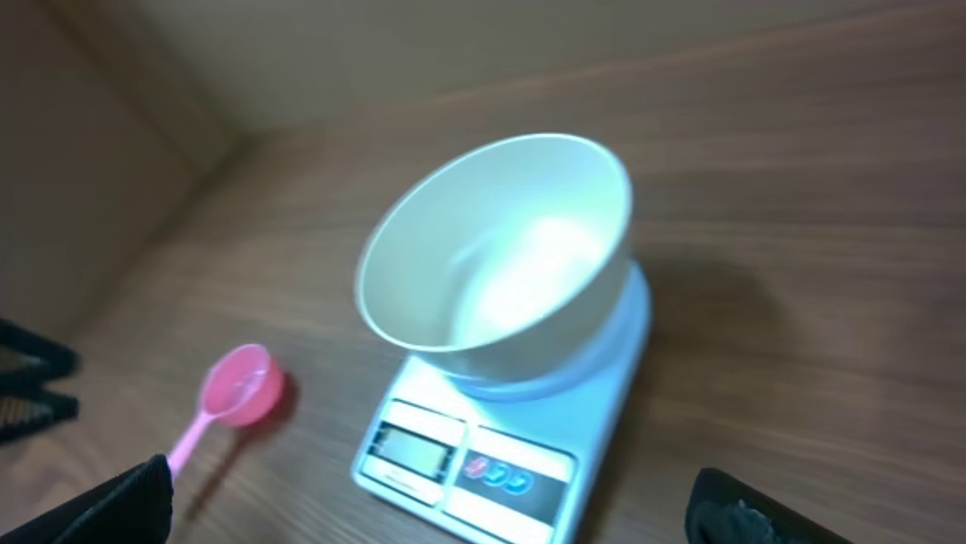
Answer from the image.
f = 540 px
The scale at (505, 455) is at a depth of 305 mm.
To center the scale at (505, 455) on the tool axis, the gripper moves 41 mm right and 138 mm down.
